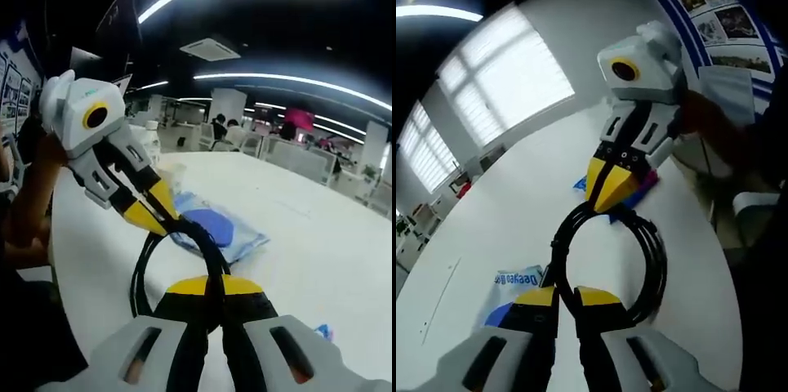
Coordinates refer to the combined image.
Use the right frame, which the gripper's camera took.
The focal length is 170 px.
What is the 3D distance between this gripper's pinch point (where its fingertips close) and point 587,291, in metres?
0.03

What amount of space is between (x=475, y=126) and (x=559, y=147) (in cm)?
231.8

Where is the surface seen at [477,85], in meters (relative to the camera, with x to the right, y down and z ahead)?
(-1.567, -1.649, 1.708)

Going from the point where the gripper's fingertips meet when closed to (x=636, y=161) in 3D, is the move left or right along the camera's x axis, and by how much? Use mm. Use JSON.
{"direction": "right", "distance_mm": 57}

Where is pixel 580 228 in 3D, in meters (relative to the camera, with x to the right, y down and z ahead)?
(-0.018, 0.054, 0.282)

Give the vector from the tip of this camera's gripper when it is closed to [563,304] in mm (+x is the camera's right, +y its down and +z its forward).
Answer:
(-16, 75, 63)

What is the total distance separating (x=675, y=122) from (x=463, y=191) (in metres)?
2.74

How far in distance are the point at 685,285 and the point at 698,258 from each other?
0.04 metres

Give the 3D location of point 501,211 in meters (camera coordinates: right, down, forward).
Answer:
(-0.266, 0.045, 0.464)

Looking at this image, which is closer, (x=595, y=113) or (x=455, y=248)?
(x=455, y=248)

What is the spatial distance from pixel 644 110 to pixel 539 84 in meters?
2.19

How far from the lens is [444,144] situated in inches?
89.51

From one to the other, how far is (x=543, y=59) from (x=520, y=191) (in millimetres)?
1997

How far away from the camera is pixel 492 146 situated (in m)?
2.31

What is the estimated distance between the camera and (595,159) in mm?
176

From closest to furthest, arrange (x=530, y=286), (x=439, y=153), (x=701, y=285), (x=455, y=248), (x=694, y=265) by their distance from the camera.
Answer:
(x=701, y=285)
(x=694, y=265)
(x=530, y=286)
(x=455, y=248)
(x=439, y=153)

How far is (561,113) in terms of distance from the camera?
2002 millimetres

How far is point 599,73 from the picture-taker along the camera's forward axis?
166.2cm

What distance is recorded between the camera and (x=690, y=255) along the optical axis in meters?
0.17

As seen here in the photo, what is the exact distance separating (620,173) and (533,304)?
121 mm

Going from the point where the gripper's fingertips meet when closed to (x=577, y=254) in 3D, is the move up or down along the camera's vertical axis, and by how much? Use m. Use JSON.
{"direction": "down", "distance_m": 0.027}

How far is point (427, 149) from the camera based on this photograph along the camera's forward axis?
2.34 metres

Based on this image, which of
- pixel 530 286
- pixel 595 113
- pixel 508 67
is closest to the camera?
pixel 530 286

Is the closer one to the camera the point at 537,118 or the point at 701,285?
the point at 701,285

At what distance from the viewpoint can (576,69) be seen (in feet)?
5.40

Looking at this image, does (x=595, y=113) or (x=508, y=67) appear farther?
(x=508, y=67)

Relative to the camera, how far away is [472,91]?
1760 mm
